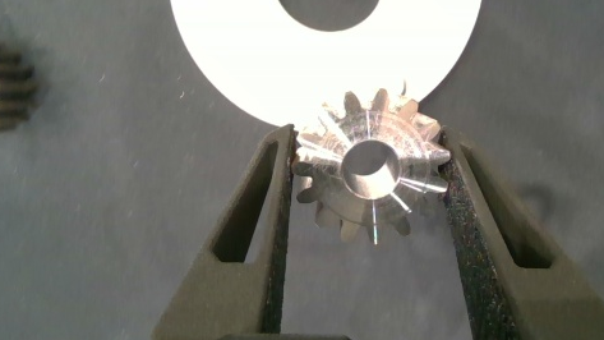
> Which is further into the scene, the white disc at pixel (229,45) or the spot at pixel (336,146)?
The white disc at pixel (229,45).
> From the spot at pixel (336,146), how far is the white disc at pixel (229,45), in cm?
Approximately 10.2 cm.
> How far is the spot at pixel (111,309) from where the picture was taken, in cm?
Approximately 21.8 cm.
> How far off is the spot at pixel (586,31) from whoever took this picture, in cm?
Approximately 18.6 cm.
